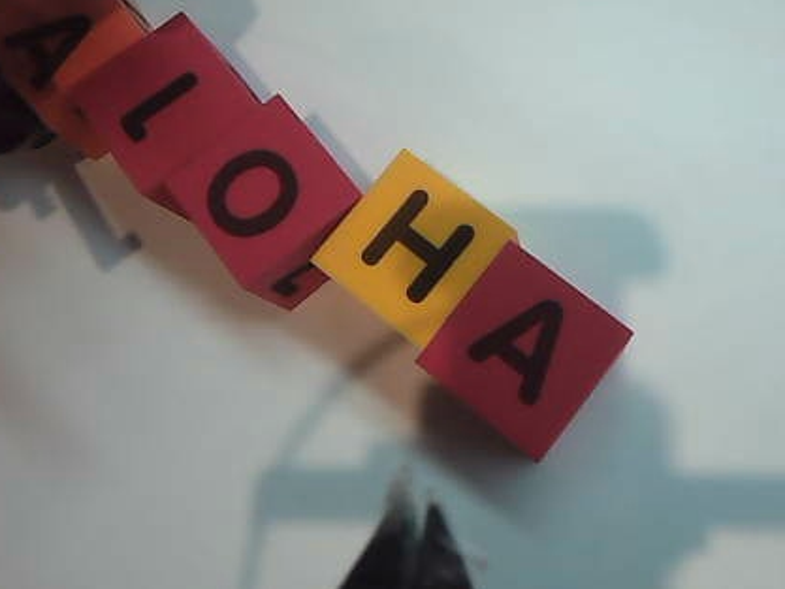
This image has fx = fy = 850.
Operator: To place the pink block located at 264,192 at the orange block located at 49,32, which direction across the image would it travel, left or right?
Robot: Left.
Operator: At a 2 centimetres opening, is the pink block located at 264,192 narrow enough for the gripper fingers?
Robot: No.
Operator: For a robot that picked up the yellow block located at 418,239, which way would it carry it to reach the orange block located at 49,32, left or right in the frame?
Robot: Left.
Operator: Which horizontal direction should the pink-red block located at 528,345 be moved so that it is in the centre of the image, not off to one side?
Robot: Left.
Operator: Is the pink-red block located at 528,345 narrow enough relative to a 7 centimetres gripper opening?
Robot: Yes.
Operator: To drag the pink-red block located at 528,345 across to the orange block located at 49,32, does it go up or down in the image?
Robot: Up.
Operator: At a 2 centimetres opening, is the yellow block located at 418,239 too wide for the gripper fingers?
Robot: Yes.
